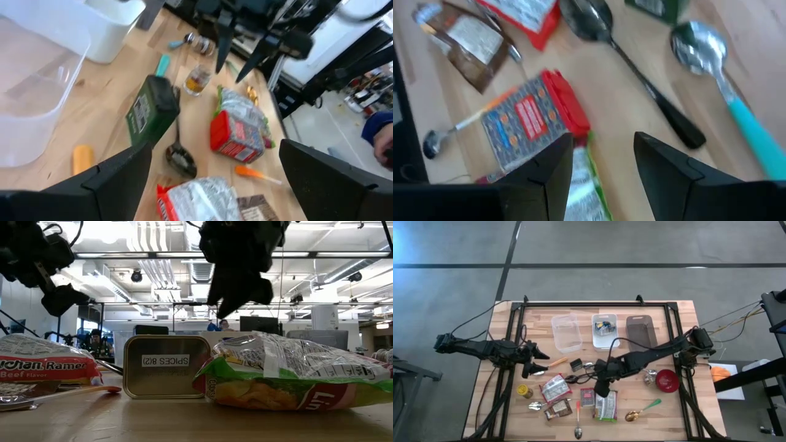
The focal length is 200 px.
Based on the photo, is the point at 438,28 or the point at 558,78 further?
the point at 438,28

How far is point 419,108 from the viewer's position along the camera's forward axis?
28.0cm

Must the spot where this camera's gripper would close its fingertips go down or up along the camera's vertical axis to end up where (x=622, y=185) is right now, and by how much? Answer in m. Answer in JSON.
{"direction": "down", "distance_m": 0.054}

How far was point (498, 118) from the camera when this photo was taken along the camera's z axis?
0.18m

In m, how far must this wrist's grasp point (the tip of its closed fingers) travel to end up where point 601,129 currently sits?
0.09

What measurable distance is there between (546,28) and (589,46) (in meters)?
0.05

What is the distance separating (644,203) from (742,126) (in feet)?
0.35

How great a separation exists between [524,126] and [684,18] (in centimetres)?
18.0

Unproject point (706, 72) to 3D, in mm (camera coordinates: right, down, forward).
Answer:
(104, -33, 175)

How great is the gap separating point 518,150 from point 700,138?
0.522 feet

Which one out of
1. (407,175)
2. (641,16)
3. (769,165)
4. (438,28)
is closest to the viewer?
(769,165)

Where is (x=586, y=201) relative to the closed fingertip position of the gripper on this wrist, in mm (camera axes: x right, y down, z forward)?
(-12, 57, 55)

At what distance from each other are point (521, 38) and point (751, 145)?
0.831 ft

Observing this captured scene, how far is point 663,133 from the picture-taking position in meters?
0.18

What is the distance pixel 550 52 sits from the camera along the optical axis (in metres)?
0.23

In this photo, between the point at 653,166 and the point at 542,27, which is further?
the point at 542,27

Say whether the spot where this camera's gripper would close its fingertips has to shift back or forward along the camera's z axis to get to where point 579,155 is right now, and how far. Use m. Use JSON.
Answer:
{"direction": "forward", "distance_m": 0.062}

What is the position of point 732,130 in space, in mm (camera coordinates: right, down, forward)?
(124, 18, 169)

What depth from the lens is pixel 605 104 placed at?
0.20 meters

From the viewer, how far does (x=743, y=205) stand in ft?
0.13

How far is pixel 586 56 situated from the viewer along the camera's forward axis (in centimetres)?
21.4

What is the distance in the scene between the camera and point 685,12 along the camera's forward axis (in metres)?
0.19

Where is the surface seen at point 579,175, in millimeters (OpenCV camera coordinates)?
(-8, 56, 169)

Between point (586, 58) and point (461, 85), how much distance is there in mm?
173

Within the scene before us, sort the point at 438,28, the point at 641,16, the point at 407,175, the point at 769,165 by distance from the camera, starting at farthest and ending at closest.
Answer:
the point at 407,175 > the point at 438,28 > the point at 641,16 > the point at 769,165

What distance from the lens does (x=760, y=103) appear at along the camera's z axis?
165 millimetres

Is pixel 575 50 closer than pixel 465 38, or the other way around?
pixel 575 50
